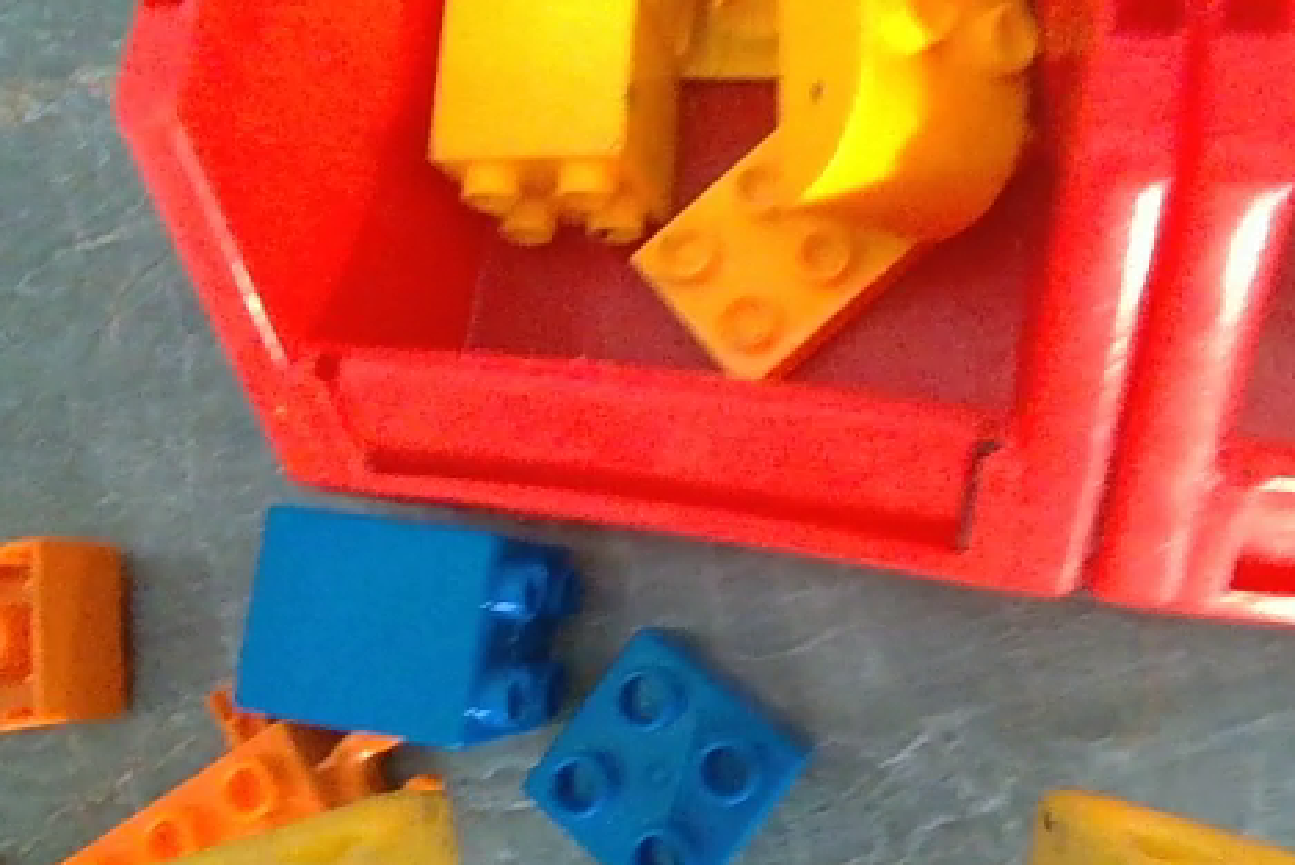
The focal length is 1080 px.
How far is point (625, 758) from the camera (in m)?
0.162
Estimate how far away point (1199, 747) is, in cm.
16.4
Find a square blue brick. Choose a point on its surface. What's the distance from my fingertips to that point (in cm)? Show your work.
Where the fingertips would meet: pixel (744, 845), depth ≈ 9.3 cm
Square blue brick: pixel (666, 775), depth ≈ 16.0 cm
Ahead = object depth − fingertip depth = 16.0 − 9.3 = 6.7 cm
Right of the fingertips ≈ -1.1 cm
Down from the fingertips ≈ 1.5 cm
Straight-line distance = √(ahead² + right² + down²) = √(6.7² + (-1.1)² + 1.5²) = 7.0 cm
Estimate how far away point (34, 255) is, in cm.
22.3
